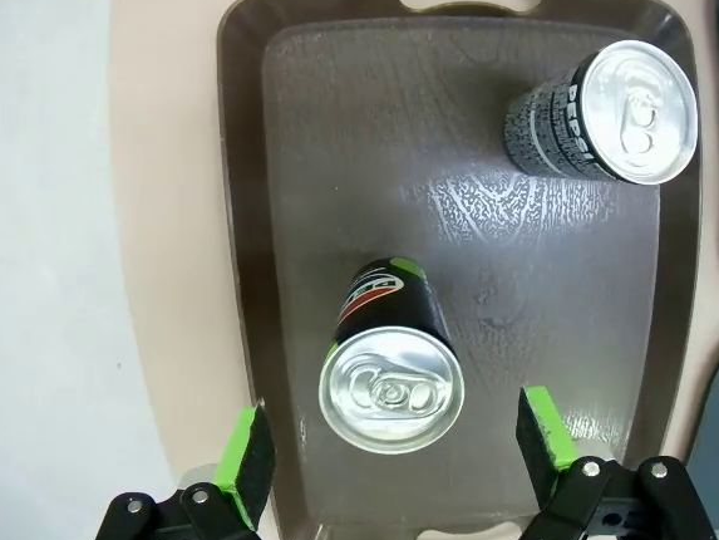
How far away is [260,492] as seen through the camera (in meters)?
0.113

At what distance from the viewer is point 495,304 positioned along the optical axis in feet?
0.877

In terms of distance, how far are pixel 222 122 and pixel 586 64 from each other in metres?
0.177

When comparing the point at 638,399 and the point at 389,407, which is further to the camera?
the point at 638,399

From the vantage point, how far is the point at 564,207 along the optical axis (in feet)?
0.825

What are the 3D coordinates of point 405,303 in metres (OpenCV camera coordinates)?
(0.018, 0.013, 0.178)

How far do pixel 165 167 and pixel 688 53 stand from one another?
333mm

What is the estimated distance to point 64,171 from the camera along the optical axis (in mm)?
262

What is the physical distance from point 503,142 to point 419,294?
0.368ft

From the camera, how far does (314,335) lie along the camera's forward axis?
0.911ft

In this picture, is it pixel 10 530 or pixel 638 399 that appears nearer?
pixel 638 399

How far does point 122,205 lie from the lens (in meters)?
0.266

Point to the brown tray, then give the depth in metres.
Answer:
(270, 151), 0.252 metres

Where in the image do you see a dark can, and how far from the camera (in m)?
(388, 386), 0.156 m

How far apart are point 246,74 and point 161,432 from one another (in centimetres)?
25.8

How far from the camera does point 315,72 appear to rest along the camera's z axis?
24.0cm

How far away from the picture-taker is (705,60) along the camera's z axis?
0.736 ft

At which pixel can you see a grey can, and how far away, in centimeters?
[602, 108], 12.9 centimeters

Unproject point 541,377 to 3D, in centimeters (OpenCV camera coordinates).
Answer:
(12.1, 7.1, 27.8)
